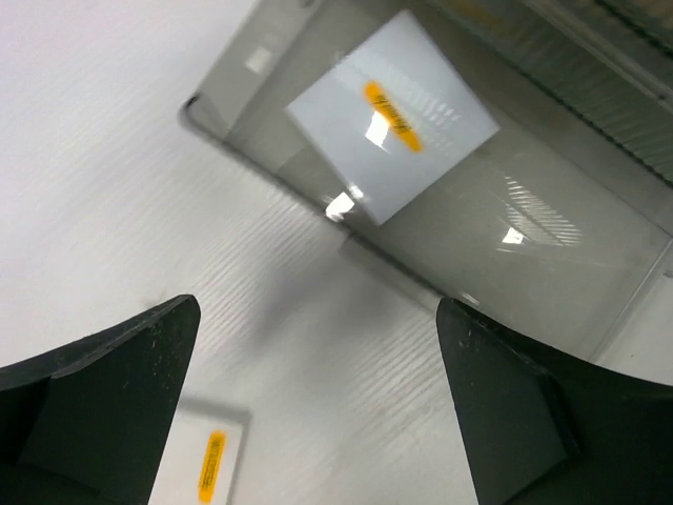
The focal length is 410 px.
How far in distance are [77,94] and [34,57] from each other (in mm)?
29

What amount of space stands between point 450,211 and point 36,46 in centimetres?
23.7

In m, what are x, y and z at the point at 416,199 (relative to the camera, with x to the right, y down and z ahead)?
(0.045, -0.032, 0.219)

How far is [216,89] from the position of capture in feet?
0.71

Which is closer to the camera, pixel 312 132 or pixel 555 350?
pixel 555 350

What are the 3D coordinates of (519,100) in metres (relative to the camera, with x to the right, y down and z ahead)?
(0.100, -0.084, 0.217)

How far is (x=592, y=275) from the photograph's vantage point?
0.22 meters

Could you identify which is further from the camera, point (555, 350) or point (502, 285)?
point (502, 285)

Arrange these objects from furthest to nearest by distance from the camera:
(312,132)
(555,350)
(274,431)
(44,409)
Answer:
(274,431) → (312,132) → (555,350) → (44,409)

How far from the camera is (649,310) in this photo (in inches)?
8.75

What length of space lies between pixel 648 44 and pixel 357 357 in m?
0.17

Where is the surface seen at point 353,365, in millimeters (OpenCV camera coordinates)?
(12, 58, 223)

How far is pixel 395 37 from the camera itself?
0.20m

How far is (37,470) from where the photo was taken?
0.07 meters

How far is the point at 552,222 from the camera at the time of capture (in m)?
0.22

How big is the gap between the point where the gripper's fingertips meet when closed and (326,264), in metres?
0.07

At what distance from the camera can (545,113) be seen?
21.7cm

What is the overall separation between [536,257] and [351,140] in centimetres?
11.7

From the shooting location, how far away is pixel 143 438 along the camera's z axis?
0.11 meters

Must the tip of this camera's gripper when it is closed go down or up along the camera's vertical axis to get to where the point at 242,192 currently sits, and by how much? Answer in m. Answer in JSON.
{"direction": "up", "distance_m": 0.053}

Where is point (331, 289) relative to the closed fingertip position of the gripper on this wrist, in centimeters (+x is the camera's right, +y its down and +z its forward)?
(0.5, 0.0, 7.2)

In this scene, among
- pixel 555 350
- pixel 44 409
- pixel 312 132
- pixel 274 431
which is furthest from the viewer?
pixel 274 431

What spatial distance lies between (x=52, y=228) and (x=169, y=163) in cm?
7.3

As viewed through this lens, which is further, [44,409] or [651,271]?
[651,271]

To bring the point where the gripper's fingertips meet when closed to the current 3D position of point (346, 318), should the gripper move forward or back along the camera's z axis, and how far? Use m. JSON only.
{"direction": "forward", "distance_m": 0.073}

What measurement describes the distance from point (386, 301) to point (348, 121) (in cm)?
9.5

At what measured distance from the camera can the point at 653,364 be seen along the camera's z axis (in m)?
0.22
